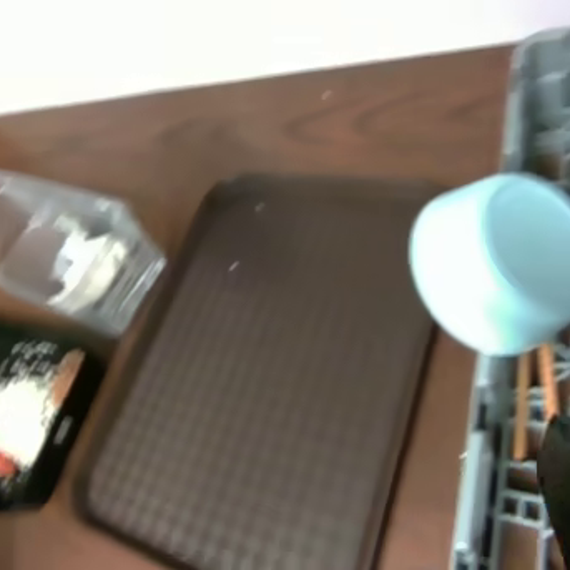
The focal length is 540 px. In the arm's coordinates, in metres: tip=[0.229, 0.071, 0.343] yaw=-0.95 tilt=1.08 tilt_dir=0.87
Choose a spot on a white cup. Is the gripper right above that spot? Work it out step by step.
White cup: pixel (506, 245)
Spot straight below the gripper: below the image
Error right in the image: about 0.063 m
Error up in the image: about 0.164 m
Image right, in the arm's axes = (cos(yaw), sin(yaw)) = (cos(-0.95), sin(-0.95)) = (0.582, -0.813)
Image up, in the arm's axes = (-sin(yaw), cos(yaw)) = (0.813, 0.582)
Move = error right * image right + error up * image up = 0.063 * (0.582, -0.813) + 0.164 * (0.813, 0.582) = (0.170, 0.044) m
Target = tip + move = (0.229, 0.071) + (0.170, 0.044) = (0.399, 0.115) m
Distance to move = sqrt(0.170^2 + 0.044^2) = 0.176 m
Lined up (within 0.02 m)? 0.176 >= 0.02, so no
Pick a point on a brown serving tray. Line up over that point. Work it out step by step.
Brown serving tray: pixel (235, 479)
Spot straight below the gripper: below the image
Error right in the image: about -0.186 m
Error up in the image: about 0.089 m
Image right, in the arm's axes = (cos(yaw), sin(yaw)) = (cos(-0.95), sin(-0.95)) = (0.582, -0.813)
Image up, in the arm's axes = (-sin(yaw), cos(yaw)) = (0.813, 0.582)
Move = error right * image right + error up * image up = -0.186 * (0.582, -0.813) + 0.089 * (0.813, 0.582) = (-0.036, 0.203) m
Target = tip + move = (0.229, 0.071) + (-0.036, 0.203) = (0.193, 0.274) m
Distance to move = sqrt((-0.036)^2 + 0.203^2) = 0.206 m
Lined up before moving (within 0.02 m)? 0.206 >= 0.02, so no
